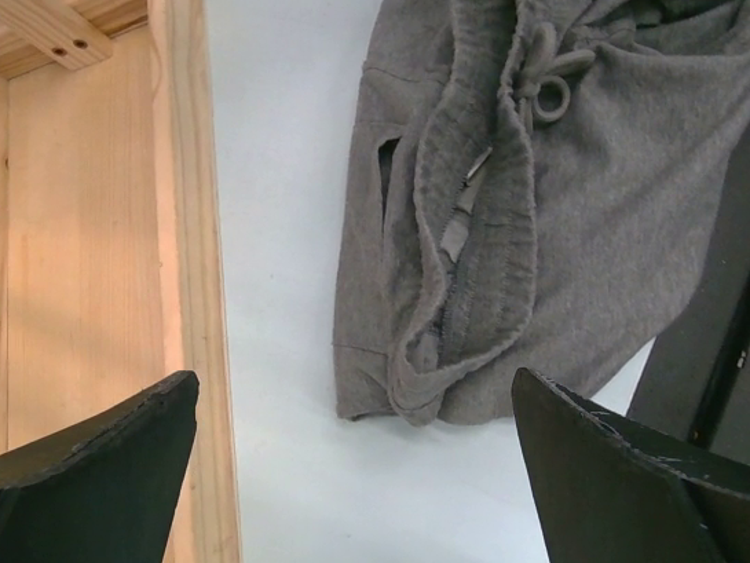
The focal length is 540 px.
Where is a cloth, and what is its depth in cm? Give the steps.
Pixel: (581, 112)
Edges: (349, 187), (715, 216)
Size in the image = √((715 − 349)² + (216 − 187)²) = 367 px
Actual size ≈ 20.5 cm
Depth = focal length × actual size / size in the image = 540 × 20.5 / 367 = 30.2 cm
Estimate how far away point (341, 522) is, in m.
0.35
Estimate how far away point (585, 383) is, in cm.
28.3
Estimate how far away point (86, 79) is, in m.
0.47
